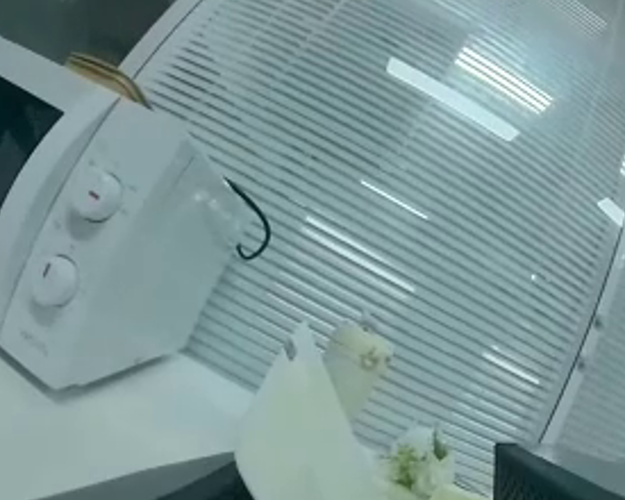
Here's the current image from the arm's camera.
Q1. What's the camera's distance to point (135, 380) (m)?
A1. 0.384 m.

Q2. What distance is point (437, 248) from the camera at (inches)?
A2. 23.6 in.

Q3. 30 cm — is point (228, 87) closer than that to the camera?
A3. Nope.

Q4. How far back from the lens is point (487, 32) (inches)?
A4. 26.7 in.

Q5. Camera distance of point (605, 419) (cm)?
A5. 51.3 cm.

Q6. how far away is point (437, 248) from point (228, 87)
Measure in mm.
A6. 510 mm.

